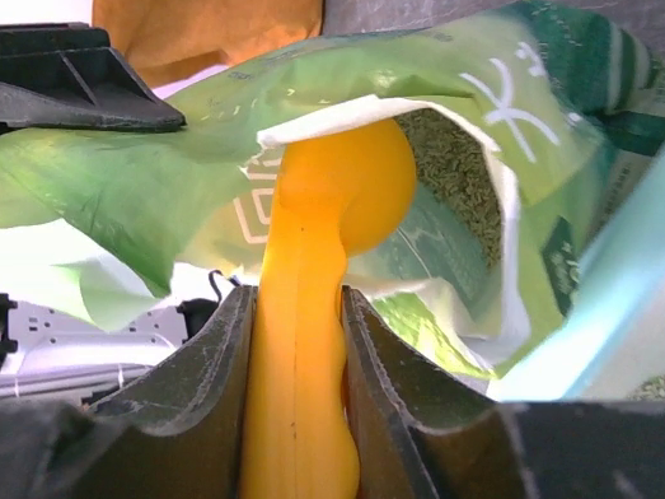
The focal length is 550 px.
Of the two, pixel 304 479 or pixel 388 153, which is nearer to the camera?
pixel 304 479

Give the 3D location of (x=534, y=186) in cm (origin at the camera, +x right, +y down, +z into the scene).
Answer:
(5.6, -1.7, 15.3)

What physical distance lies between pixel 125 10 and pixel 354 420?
50.3cm

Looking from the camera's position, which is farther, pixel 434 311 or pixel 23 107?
pixel 23 107

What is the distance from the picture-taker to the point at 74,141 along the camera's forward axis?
0.19 meters

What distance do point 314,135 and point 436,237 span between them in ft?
0.19

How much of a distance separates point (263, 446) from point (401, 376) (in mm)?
30

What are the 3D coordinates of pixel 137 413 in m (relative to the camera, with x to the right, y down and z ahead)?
(-0.025, 0.021, 0.069)

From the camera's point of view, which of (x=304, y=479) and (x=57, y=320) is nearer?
(x=304, y=479)

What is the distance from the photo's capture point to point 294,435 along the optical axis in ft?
0.33

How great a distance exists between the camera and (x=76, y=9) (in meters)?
0.76

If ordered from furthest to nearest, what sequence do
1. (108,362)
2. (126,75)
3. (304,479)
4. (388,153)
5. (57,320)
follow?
1. (108,362)
2. (57,320)
3. (126,75)
4. (388,153)
5. (304,479)

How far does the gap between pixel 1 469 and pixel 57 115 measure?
21.1 cm

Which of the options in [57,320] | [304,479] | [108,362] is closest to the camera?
[304,479]

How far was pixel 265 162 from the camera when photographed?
0.17 meters

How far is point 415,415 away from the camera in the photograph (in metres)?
0.07

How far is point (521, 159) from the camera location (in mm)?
153

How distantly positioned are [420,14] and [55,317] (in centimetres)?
46.6

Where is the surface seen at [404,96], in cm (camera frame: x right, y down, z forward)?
(2.0, -4.3, 15.2)

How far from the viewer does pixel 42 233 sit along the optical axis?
15.7 centimetres

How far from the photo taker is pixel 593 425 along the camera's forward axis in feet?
0.11

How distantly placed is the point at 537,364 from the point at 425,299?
0.198ft

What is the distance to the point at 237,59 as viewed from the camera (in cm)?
61.2
